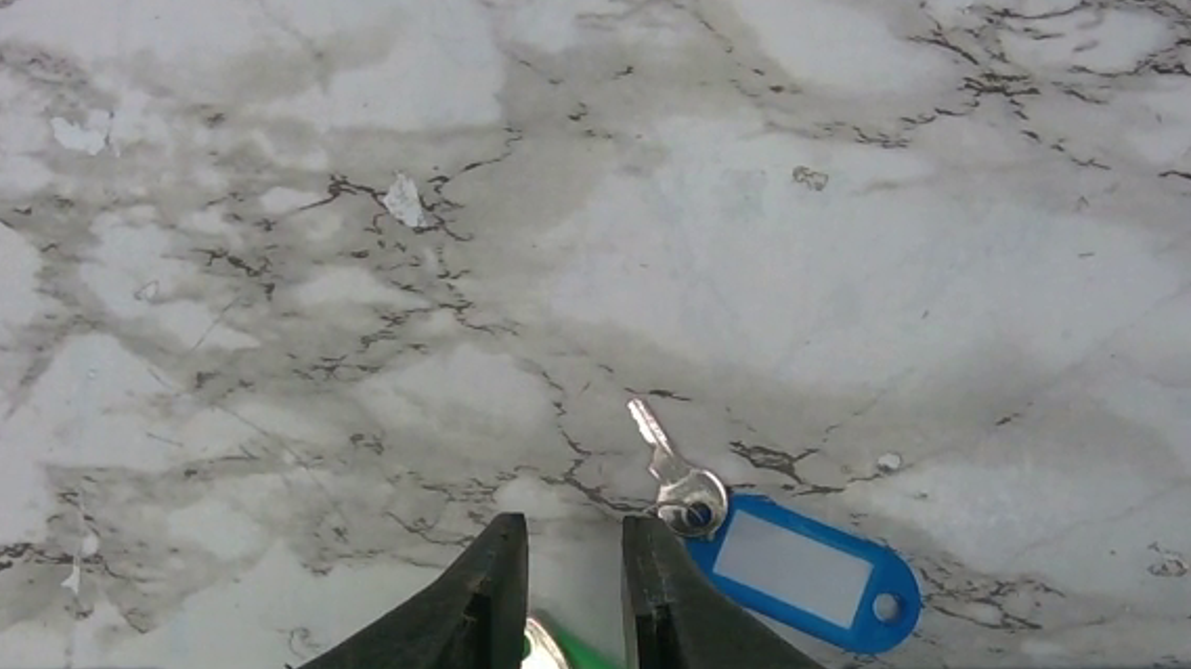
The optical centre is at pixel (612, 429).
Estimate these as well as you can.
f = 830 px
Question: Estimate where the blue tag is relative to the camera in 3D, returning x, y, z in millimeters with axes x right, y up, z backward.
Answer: (46, -32, -171)

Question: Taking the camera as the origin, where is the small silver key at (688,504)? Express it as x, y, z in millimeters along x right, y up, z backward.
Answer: (16, -16, -175)

